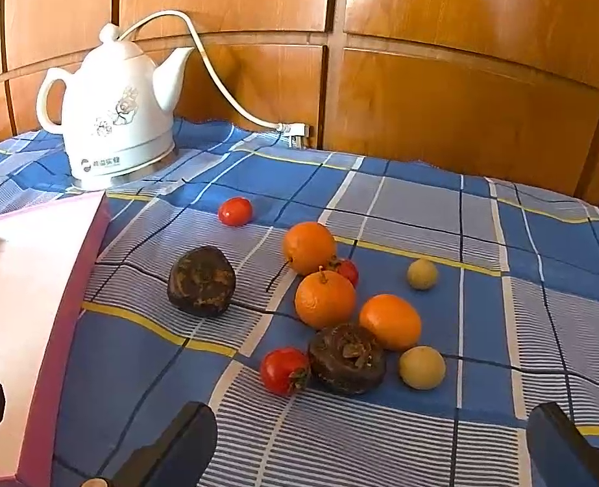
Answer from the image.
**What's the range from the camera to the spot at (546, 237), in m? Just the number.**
0.368

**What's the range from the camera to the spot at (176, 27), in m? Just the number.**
0.540

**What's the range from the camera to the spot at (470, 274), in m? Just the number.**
0.312

